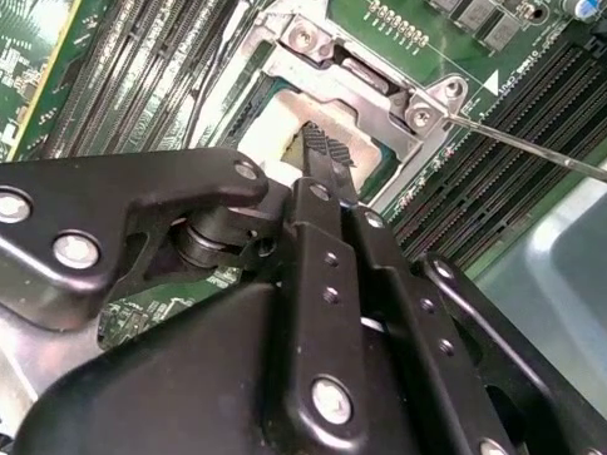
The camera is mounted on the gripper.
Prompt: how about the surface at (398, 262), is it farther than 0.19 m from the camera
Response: No

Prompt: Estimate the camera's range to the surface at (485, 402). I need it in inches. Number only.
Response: 3.1

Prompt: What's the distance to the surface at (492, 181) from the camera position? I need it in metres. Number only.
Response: 0.182

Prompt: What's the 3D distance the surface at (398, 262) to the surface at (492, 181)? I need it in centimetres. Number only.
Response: 8.5

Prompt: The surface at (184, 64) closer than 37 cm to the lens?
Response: Yes

